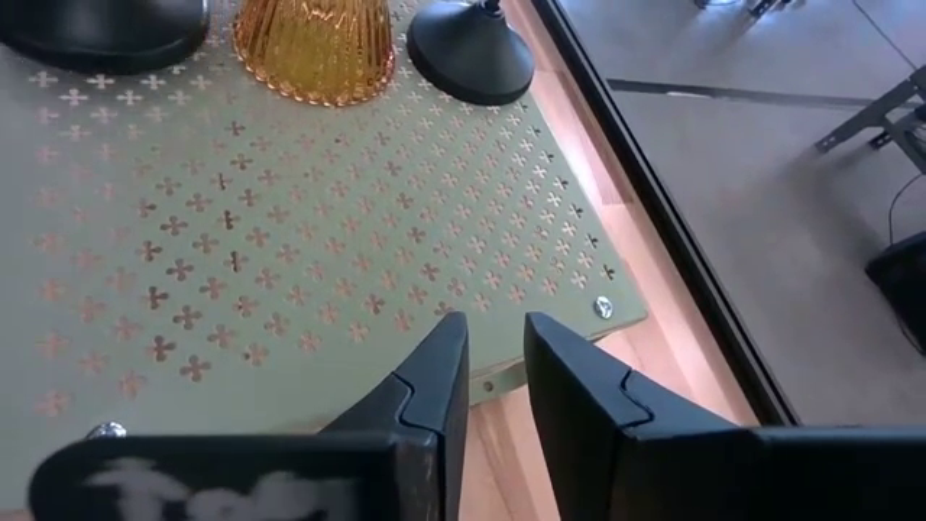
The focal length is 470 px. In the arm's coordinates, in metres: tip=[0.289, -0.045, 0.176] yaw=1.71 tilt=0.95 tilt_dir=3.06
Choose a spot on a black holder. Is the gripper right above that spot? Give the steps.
Black holder: at (470, 55)
Spot straight below the gripper: (443, 402)
Error right in the image ≈ 0.004 m
Error up in the image ≈ 0.160 m
Image right, in the arm's axes = (cos(yaw), sin(yaw)) = (cos(1.71), sin(1.71)) = (-0.139, 0.990)
Image up, in the arm's axes = (-sin(yaw), cos(yaw)) = (-0.990, -0.139)
Move = error right * image right + error up * image up = 0.004 * (-0.139, 0.990) + 0.160 * (-0.990, -0.139) = (-0.159, -0.018) m
Target = tip + move = (0.289, -0.045) + (-0.159, -0.018) = (0.130, -0.063) m
Distance to move = sqrt((-0.159)^2 + (-0.018)^2) = 0.160 m
Lined up (within 0.02 m)? 0.160 >= 0.02, so no
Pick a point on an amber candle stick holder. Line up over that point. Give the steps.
Amber candle stick holder: at (313, 44)
Spot straight below the gripper: (443, 402)
Error right in the image ≈ -0.064 m
Error up in the image ≈ 0.127 m
Image right, in the arm's axes = (cos(yaw), sin(yaw)) = (cos(1.71), sin(1.71)) = (-0.139, 0.990)
Image up, in the arm's axes = (-sin(yaw), cos(yaw)) = (-0.990, -0.139)
Move = error right * image right + error up * image up = -0.064 * (-0.139, 0.990) + 0.127 * (-0.990, -0.139) = (-0.117, -0.081) m
Target = tip + move = (0.289, -0.045) + (-0.117, -0.081) = (0.172, -0.126) m
Distance to move = sqrt((-0.117)^2 + (-0.081)^2) = 0.142 m
Lined up already (within 0.02 m)? 0.142 >= 0.02, so no
